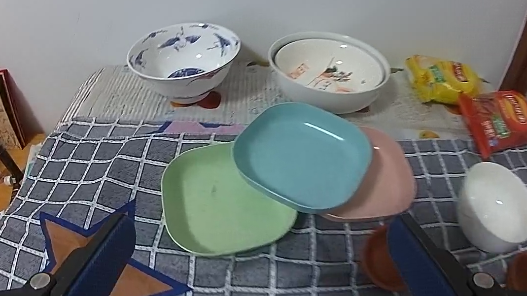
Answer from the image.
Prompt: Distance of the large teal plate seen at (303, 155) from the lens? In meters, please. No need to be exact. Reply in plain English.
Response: The camera sees the large teal plate seen at (303, 155) at a depth of 0.35 m.

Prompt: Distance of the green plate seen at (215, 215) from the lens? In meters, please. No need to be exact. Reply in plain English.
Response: The camera sees the green plate seen at (215, 215) at a depth of 0.33 m.

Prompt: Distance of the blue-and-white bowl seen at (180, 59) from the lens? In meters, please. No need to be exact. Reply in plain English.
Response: The camera sees the blue-and-white bowl seen at (180, 59) at a depth of 0.52 m.

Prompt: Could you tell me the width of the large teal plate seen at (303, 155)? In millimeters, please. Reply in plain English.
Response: Side to side, the width of the large teal plate seen at (303, 155) is about 146 mm.

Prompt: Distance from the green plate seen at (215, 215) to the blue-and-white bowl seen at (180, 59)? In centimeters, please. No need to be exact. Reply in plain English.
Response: The distance separating the blue-and-white bowl seen at (180, 59) and the green plate seen at (215, 215) is roughly 31 cm.

